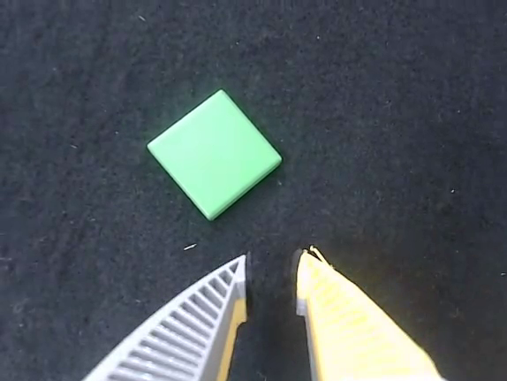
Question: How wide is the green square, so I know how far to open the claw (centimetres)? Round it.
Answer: 3cm.

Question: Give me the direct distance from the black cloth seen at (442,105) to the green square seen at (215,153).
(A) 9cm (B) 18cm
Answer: (A) 9cm

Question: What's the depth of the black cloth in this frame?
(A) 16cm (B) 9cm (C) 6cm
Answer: (A) 16cm

